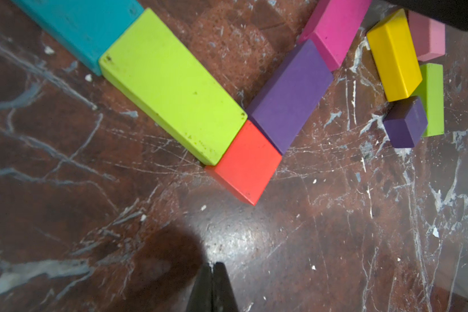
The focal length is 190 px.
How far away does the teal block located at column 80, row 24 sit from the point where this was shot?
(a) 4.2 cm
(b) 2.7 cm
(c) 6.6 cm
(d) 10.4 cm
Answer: (c) 6.6 cm
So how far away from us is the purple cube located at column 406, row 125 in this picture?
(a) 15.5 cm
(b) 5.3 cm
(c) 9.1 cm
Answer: (a) 15.5 cm
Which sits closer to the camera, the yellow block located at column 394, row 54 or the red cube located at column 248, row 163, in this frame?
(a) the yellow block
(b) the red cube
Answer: (b) the red cube
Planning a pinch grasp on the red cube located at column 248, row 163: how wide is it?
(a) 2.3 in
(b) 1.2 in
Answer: (b) 1.2 in
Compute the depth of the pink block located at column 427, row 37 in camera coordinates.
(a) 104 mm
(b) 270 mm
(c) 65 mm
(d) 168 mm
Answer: (d) 168 mm
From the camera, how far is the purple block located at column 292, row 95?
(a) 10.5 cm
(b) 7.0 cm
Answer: (a) 10.5 cm
